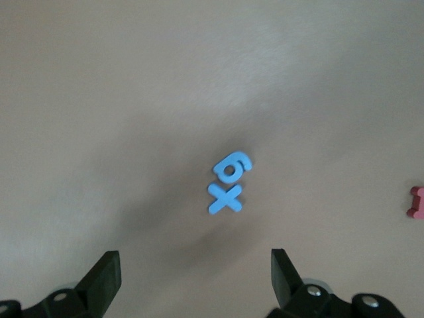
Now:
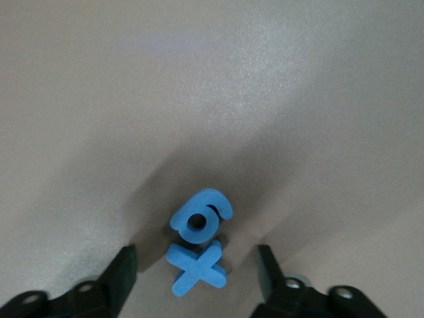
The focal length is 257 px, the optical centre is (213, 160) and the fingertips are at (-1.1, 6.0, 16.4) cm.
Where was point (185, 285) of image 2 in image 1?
[216, 207]
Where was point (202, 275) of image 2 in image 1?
[227, 202]
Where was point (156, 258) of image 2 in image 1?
[200, 190]
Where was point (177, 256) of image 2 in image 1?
[214, 189]
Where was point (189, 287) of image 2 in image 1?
[219, 209]
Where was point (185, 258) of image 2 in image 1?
[219, 191]
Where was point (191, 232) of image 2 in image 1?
[225, 176]
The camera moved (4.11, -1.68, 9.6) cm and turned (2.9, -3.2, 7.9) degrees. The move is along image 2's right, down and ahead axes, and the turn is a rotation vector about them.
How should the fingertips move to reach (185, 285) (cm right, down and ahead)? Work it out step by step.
Same point in image 1: (216, 207)
Lens distortion: small
Without the rotation = (216, 207) rotated by (-2.9, 3.2, -7.9) degrees = (238, 219)
Shift in y = 219 - 285 = -66 px
Pixels from centre = 219 - 160 = 59 px
Depth = (focal length * move down - pixels from centre * move ahead) / shift = (257 * (-1.68) - 59 * 9.6) / (-66) = (-431.76 - 566.4) / (-66) = -998.16 / (-66) = 15.1 cm
Right of the camera = (x - centre x) * depth / focal length = (185 - 213) * 15.1 / 257 = -1.6 cm
Down from the camera = (y - centre y) * depth / focal length = (285 - 160) * 15.1 / 257 = 7.3 cm
From the fingertips = (right, down, depth) - fingertips = (-1.6, 7.3, 15.1) - (-1.1, 6.0, 16.4) = (-0.5, 1.3, -1.3) cm
Between the fingers? maybe
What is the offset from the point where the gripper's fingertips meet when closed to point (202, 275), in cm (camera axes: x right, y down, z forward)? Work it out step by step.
Same point in image 1: (227, 202)
Lens distortion: small
Without the rotation = (227, 202) rotated by (-2.9, 3.2, -7.9) degrees = (248, 212)
Shift in y = 212 - 275 = -63 px
Pixels from centre = 212 - 160 = 52 px
Depth = (focal length * move down - pixels from centre * move ahead) / shift = (257 * (-1.68) - 52 * 9.6) / (-63) = (-431.76 - 499.2) / (-63) = -930.96 / (-63) = 14.8 cm
Right of the camera = (x - centre x) * depth / focal length = (202 - 213) * 14.8 / 257 = -0.6 cm
Down from the camera = (y - centre y) * depth / focal length = (275 - 160) * 14.8 / 257 = 6.6 cm
From the fingertips = (right, down, depth) - fingertips = (-0.6, 6.6, 14.8) - (-1.1, 6.0, 16.4) = (0.5, 0.6, -1.6) cm
Between the fingers? yes
